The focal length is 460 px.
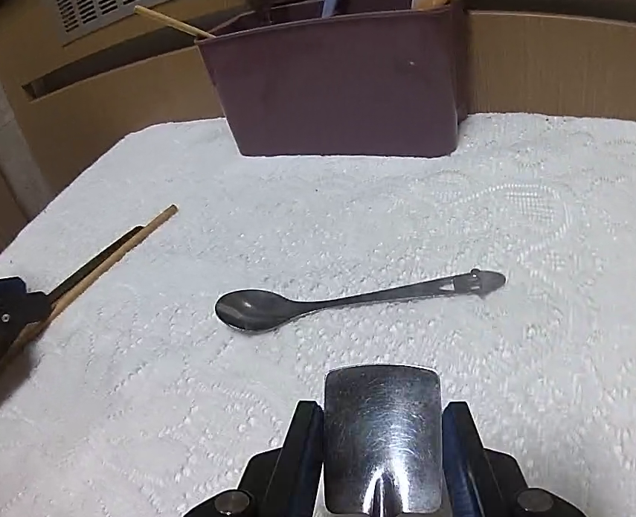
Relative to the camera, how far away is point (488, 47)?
11.73 inches

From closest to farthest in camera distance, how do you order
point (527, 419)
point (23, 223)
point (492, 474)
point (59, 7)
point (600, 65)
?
point (492, 474)
point (527, 419)
point (600, 65)
point (59, 7)
point (23, 223)

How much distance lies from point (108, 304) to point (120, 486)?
126mm

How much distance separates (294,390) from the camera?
0.607 feet

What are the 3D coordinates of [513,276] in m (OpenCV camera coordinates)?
(0.091, 0.007, 0.200)

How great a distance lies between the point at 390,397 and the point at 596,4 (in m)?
0.31

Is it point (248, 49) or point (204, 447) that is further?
point (248, 49)

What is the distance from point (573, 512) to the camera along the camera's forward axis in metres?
0.06

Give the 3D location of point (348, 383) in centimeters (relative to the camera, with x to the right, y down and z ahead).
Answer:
(0.8, 3.4, 12.3)

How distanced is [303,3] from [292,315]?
0.26 metres

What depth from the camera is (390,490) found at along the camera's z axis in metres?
0.10

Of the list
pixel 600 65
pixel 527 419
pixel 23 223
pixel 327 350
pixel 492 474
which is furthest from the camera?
pixel 23 223

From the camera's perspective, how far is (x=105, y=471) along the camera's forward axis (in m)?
0.17

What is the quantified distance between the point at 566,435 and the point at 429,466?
6.7cm

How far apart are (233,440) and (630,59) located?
1.128 ft

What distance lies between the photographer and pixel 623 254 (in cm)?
19.1

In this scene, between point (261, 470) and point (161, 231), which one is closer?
point (261, 470)

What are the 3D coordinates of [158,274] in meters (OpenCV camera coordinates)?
(-0.099, 0.008, 0.273)

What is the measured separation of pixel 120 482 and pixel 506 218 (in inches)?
9.12

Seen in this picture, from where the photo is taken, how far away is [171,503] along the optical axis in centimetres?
15.7

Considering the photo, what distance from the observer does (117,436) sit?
0.615 ft

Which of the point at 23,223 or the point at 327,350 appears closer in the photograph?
the point at 327,350

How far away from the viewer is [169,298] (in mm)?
252
